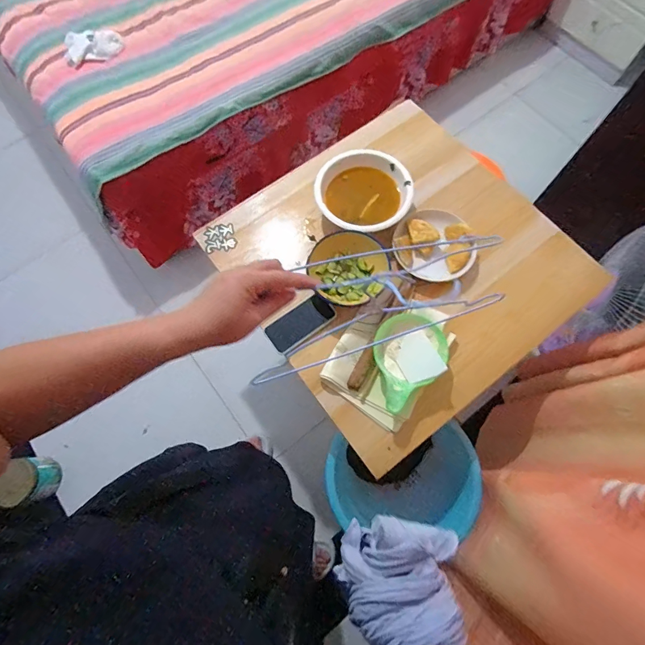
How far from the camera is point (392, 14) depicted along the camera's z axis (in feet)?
4.12

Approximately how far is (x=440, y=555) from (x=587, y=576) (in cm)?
14.6

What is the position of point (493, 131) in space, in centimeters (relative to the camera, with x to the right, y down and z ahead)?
(80.0, -89.5, 178.5)

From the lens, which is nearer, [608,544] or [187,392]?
[608,544]

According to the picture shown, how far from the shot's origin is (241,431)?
1.34 meters

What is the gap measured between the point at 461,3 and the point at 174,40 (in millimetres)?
1030

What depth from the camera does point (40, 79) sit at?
1102mm

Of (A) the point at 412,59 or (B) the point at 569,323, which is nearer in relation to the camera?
(B) the point at 569,323

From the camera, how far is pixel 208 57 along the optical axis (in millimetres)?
1161

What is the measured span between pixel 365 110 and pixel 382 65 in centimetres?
15.3

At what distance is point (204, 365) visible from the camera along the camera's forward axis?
1.34 meters

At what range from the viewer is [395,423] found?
30.14 inches

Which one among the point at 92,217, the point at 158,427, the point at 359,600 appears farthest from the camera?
the point at 92,217

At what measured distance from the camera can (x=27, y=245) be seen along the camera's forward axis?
1510 millimetres

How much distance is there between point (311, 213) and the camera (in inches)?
37.22

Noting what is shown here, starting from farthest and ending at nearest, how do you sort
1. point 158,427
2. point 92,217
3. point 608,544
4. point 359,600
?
point 92,217 → point 158,427 → point 359,600 → point 608,544

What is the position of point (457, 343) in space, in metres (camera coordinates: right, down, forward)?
(0.290, 0.046, 0.818)

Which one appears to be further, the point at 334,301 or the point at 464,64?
the point at 464,64

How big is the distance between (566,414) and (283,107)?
1189 millimetres

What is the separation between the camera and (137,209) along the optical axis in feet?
3.92

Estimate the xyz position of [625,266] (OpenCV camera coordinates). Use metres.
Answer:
(0.823, -0.152, 1.033)

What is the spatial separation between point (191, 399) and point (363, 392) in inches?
30.56

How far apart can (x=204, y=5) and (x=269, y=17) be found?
0.693 ft
